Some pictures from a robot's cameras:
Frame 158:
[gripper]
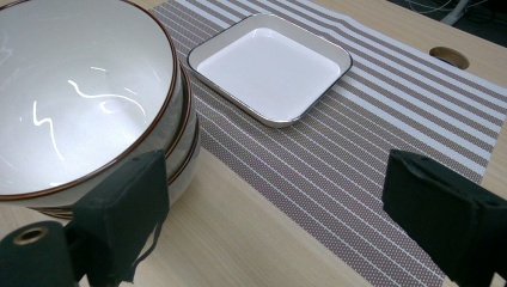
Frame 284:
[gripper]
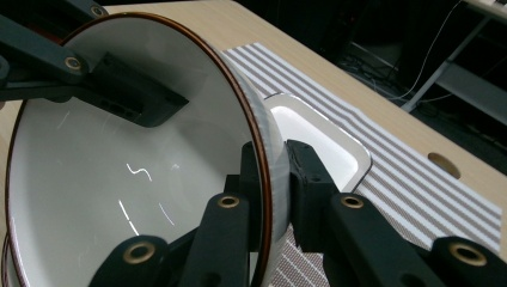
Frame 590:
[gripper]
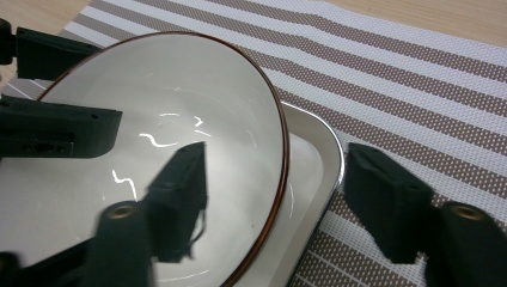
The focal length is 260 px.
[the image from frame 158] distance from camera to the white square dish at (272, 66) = 31.2 cm.
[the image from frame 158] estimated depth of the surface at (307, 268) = 18.9 cm.
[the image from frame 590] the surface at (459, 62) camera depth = 15.9 cm.
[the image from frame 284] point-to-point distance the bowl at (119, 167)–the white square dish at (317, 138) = 24.5 cm.
